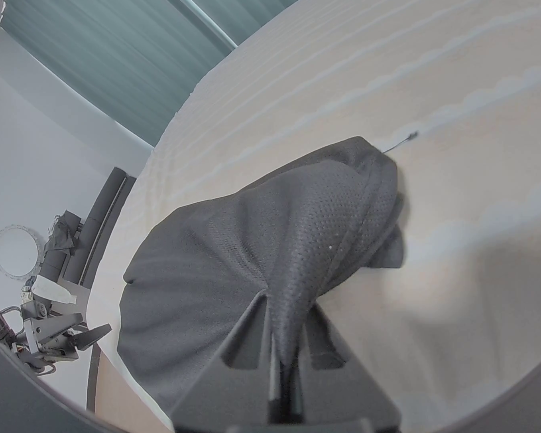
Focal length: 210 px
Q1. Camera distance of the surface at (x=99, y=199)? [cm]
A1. Somewhere near 164.3 centimetres.

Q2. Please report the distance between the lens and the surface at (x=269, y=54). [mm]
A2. Looks like 412 millimetres.

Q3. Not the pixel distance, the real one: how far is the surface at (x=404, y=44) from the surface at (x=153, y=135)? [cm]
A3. ~247.9 centimetres

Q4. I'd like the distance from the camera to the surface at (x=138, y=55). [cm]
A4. I'd say 121.1 centimetres.

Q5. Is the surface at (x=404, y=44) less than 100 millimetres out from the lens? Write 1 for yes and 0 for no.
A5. 0

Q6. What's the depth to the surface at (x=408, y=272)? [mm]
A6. About 91 millimetres.

